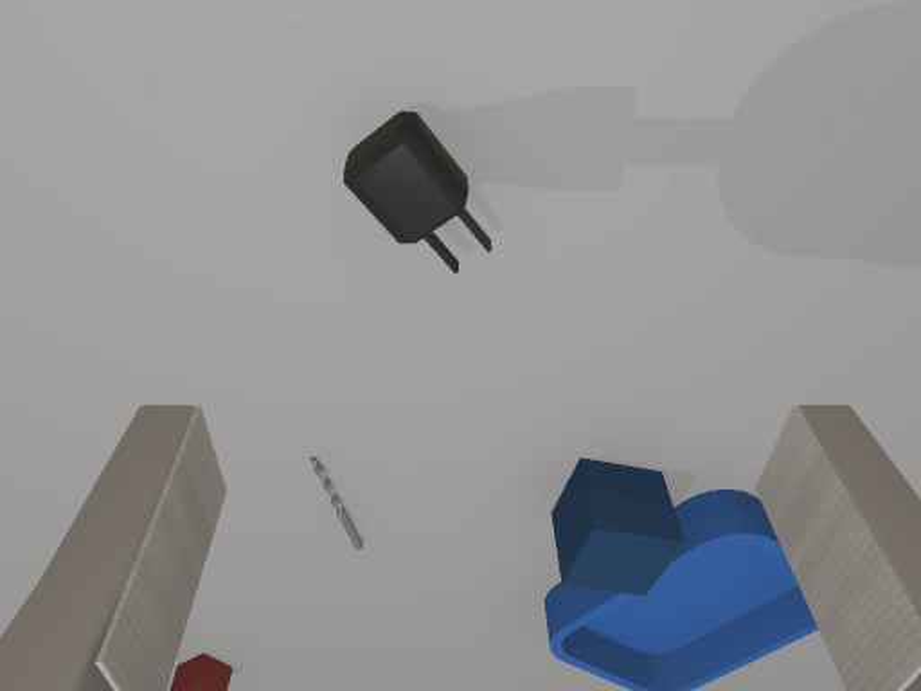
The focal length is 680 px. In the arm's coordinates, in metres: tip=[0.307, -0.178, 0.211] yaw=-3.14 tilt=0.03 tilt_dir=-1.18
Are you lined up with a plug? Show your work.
Plug: pixel (411, 184)
Where the gripper would land: (475, 165)
Gap right in the picture ≈ -0.018 m
Gap up in the picture ≈ 0.003 m
Picture right, in the arm's axes = (cos(yaw), sin(yaw)) = (cos(-3.14), sin(-3.14)) = (-1.000, -0.002)
Picture up, in the arm's axes = (-sin(yaw), cos(yaw)) = (0.002, -1.000)
Move = gap right × picture right + gap up × picture up = -0.018 × (-1.000, -0.002) + 0.003 × (0.002, -1.000) = (0.018, -0.003) m
Target = tip + move = (0.307, -0.178) + (0.018, -0.003) = (0.325, -0.181) m
Distance to move = √(0.018² + (-0.003)²) = 0.018 m
Lined up (within 0.02 m)? 0.018 < 0.02, so yes
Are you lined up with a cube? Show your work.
Cube: pixel (202, 675)
Where the gripper would land: (475, 165)
Gap right in the picture ≈ -0.139 m
Gap up in the picture ≈ -0.290 m
Picture right, in the arm's axes = (cos(yaw), sin(yaw)) = (cos(-3.14), sin(-3.14)) = (-1.000, -0.002)
Picture up, in the arm's axes = (-sin(yaw), cos(yaw)) = (0.002, -1.000)
Move = gap right × picture right + gap up × picture up = -0.139 × (-1.000, -0.002) + (-0.290) × (0.002, -1.000) = (0.138, 0.290) m
Target = tip + move = (0.307, -0.178) + (0.138, 0.290) = (0.445, 0.112) m
Distance to move = √(0.138² + 0.290²) = 0.321 m
Lined up (within 0.02 m)? 0.321 ≥ 0.02, so no
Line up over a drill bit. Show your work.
Drill bit: pixel (339, 506)
Where the gripper would land: (475, 165)
Gap right in the picture ≈ -0.054 m
Gap up in the picture ≈ -0.157 m
Picture right, in the arm's axes = (cos(yaw), sin(yaw)) = (cos(-3.14), sin(-3.14)) = (-1.000, -0.002)
Picture up, in the arm's axes = (-sin(yaw), cos(yaw)) = (0.002, -1.000)
Move = gap right × picture right + gap up × picture up = -0.054 × (-1.000, -0.002) + (-0.157) × (0.002, -1.000) = (0.054, 0.157) m
Target = tip + move = (0.307, -0.178) + (0.054, 0.157) = (0.361, -0.021) m
Distance to move = √(0.054² + 0.157²) = 0.166 m
Lined up before moving (within 0.02 m)? 0.166 ≥ 0.02, so no
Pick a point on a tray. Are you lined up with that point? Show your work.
Tray: pixel (689, 605)
Where the gripper would land: (475, 165)
Gap right in the picture ≈ 0.120 m
Gap up in the picture ≈ -0.236 m
Picture right, in the arm's axes = (cos(yaw), sin(yaw)) = (cos(-3.14), sin(-3.14)) = (-1.000, -0.002)
Picture up, in the arm's axes = (-sin(yaw), cos(yaw)) = (0.002, -1.000)
Move = gap right × picture right + gap up × picture up = 0.120 × (-1.000, -0.002) + (-0.236) × (0.002, -1.000) = (-0.120, 0.236) m
Target = tip + move = (0.307, -0.178) + (-0.120, 0.236) = (0.187, 0.058) m
Distance to move = √((-0.120)² + 0.236²) = 0.265 m
Lined up (within 0.02 m)? 0.265 ≥ 0.02, so no
